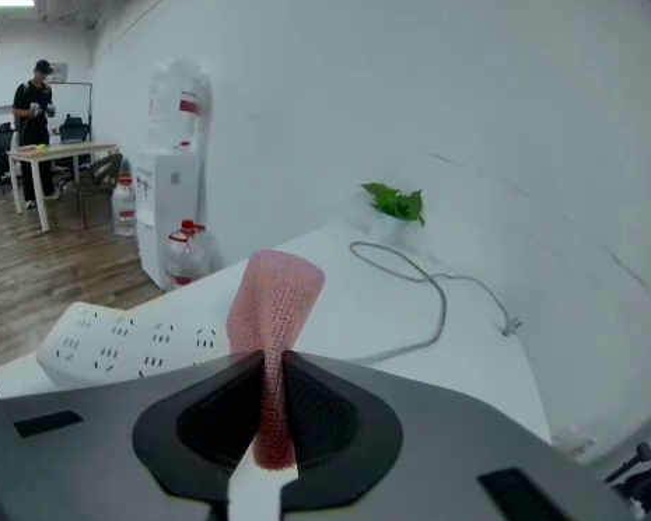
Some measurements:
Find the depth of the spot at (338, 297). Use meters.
0.371 m

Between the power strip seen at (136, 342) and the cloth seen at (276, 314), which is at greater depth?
the power strip

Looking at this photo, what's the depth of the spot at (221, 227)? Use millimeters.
1079 mm

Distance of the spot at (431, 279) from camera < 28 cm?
no

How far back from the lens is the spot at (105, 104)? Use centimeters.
140.7 cm

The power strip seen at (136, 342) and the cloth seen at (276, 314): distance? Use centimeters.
14.9 cm

